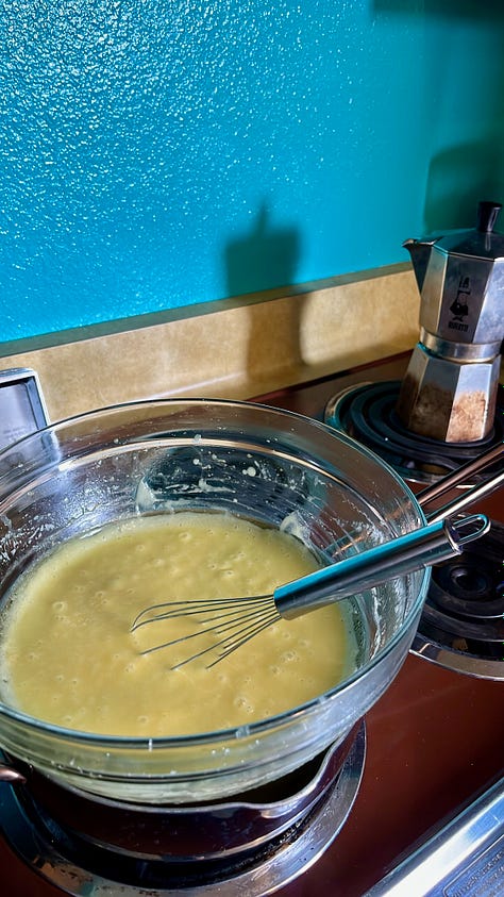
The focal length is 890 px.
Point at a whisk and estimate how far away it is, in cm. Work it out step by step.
Location: (314, 587)
Edges: (141, 651), (489, 524)
Span in pixels = √((489 - 141)² + (651 - 524)²) = 370 px
Actual span ≈ 20.0 cm
Depth = focal length × actual span / span in pixels = 890 × 20.0 / 370 = 48.1 cm
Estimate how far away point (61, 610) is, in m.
0.584
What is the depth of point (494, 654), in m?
0.554
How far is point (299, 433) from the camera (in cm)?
65.2
